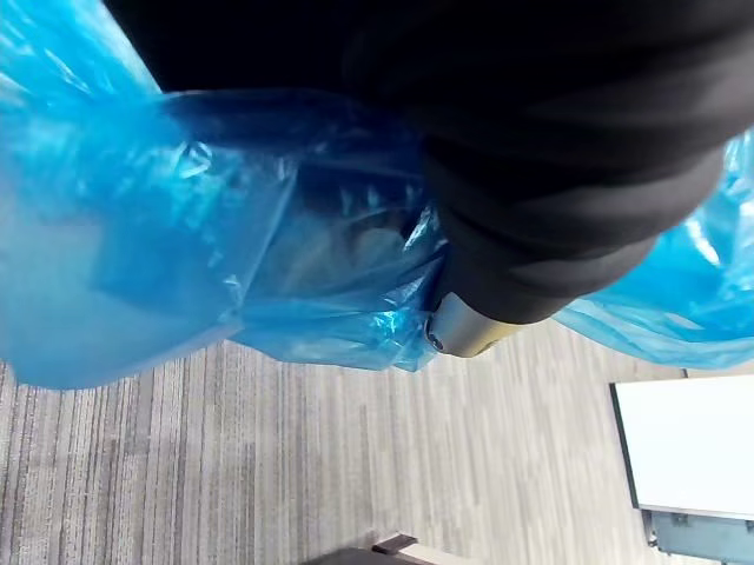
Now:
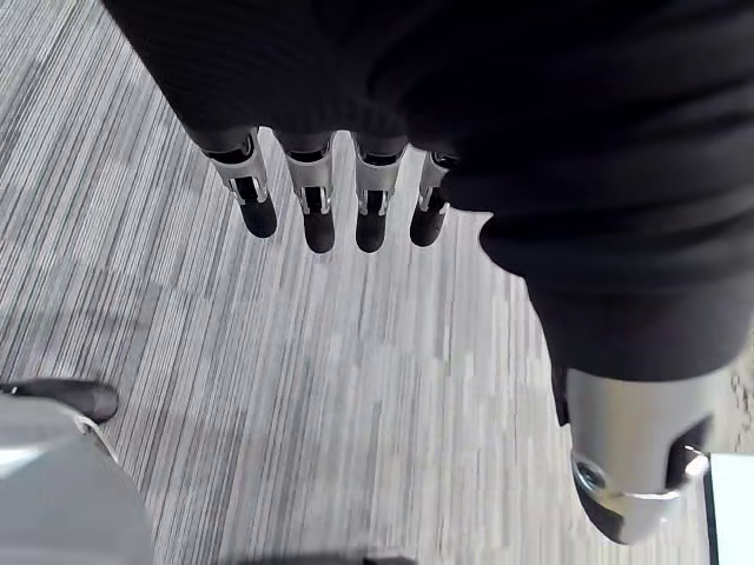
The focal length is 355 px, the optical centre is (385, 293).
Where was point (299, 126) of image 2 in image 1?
moved
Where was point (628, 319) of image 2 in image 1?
moved
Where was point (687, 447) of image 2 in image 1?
moved
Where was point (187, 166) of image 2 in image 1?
hidden
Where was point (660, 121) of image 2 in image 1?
moved
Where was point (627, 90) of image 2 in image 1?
moved
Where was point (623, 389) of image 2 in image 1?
moved
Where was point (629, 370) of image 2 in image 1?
moved
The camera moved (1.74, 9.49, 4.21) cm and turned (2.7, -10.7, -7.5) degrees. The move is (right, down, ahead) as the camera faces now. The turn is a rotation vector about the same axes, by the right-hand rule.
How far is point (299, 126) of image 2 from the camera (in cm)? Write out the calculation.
Match in image 1: it moved, so can't triangulate
Depth by eye ≈ 10.1 cm
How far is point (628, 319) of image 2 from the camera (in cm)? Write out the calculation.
Match in image 1: it moved, so can't triangulate
Depth by eye ≈ 13.8 cm
